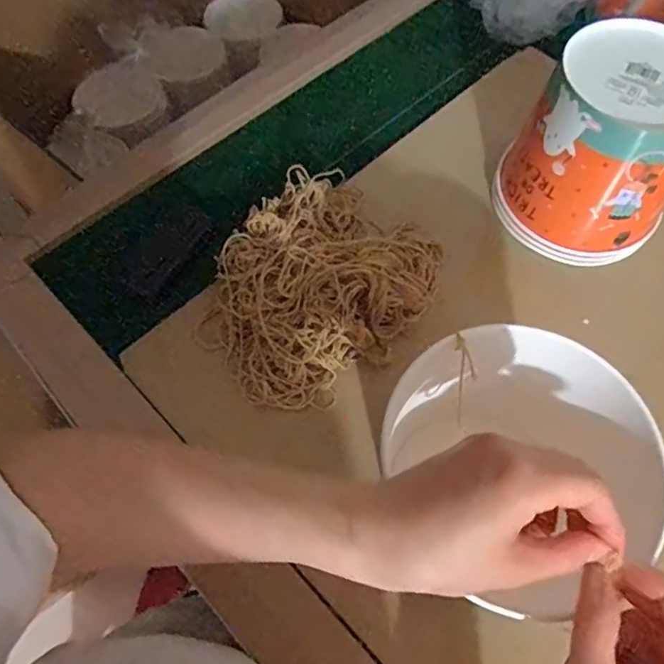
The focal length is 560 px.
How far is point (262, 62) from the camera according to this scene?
1.137 m

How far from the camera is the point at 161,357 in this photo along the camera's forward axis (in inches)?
19.06

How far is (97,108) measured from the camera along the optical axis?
3.032 ft

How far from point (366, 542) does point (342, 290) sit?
0.238m

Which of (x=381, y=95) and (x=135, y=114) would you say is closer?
(x=381, y=95)

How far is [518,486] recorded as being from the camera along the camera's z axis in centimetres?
23.6

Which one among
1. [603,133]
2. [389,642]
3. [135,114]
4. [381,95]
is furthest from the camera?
[135,114]

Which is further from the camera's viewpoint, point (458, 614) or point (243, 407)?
point (243, 407)

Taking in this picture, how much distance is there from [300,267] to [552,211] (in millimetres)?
232

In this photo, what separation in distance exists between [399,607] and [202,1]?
114.7 cm

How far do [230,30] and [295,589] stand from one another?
1.023 meters

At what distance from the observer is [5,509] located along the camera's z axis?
0.879ft

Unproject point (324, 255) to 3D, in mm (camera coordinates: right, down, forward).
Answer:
(-6, -65, 472)

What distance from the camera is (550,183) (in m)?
0.480

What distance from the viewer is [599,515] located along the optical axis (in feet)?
0.845

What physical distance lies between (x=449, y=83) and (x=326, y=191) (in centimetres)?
24.6

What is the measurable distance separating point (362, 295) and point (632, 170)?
235mm

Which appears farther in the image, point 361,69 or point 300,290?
point 361,69

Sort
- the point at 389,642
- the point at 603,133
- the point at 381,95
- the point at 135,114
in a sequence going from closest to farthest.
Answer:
the point at 389,642, the point at 603,133, the point at 381,95, the point at 135,114

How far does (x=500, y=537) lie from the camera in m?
0.240

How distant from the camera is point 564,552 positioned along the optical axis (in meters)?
0.252

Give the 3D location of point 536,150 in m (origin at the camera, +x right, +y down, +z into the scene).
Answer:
(0.178, -0.158, 0.484)

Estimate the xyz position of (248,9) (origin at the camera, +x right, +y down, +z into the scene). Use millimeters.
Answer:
(-159, -614, 1064)
